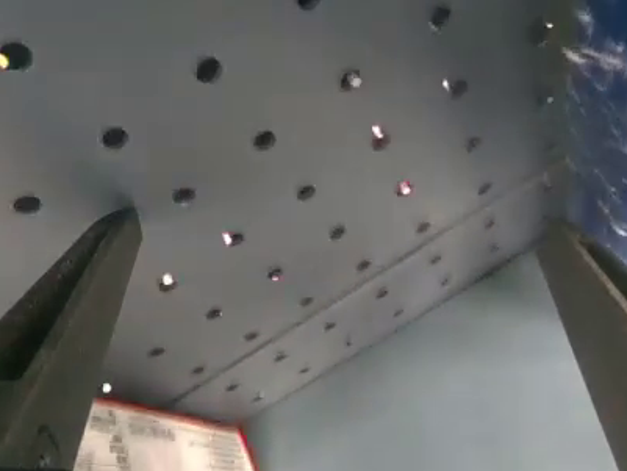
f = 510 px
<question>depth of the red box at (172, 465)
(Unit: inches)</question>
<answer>7.0</answer>
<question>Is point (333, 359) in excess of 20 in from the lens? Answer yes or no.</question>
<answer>No</answer>
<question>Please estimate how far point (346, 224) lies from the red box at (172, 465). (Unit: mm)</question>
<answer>105</answer>
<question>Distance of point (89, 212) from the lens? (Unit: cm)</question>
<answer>12.3</answer>
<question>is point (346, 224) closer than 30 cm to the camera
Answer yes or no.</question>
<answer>Yes</answer>
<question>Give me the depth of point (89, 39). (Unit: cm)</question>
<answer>9.6</answer>
